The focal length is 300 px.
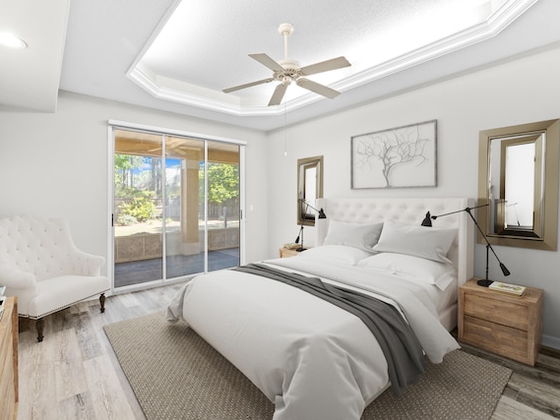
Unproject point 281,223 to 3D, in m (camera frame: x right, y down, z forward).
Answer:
(0.03, 0.24, 5.23)

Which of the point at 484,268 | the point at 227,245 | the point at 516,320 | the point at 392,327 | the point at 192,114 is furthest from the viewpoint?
the point at 227,245

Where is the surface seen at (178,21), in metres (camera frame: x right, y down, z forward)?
(-0.86, -1.59, 2.51)

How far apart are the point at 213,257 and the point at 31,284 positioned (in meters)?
2.62

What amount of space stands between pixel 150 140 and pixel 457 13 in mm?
3742

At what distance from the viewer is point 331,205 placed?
14.0ft

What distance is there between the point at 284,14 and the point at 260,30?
0.97 ft

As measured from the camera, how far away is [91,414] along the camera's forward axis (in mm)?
1743

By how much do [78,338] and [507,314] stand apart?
361 cm

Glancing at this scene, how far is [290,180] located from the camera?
198 inches

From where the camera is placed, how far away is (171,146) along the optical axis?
4.38 meters

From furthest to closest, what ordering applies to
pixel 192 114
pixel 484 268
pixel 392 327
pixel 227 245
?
pixel 227 245 → pixel 192 114 → pixel 484 268 → pixel 392 327

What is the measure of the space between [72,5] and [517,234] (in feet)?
12.8

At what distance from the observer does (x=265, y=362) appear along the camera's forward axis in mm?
1677

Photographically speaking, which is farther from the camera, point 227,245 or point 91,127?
point 227,245

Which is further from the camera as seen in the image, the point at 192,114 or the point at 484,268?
the point at 192,114

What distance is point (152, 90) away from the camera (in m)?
3.42

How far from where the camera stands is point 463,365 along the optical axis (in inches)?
89.9

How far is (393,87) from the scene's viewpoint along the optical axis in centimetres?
341

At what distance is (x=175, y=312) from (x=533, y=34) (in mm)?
3814

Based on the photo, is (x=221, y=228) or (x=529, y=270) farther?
(x=221, y=228)

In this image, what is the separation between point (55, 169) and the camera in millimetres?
3417

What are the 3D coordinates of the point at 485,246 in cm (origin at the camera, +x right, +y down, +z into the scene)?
(197, 35, 294)
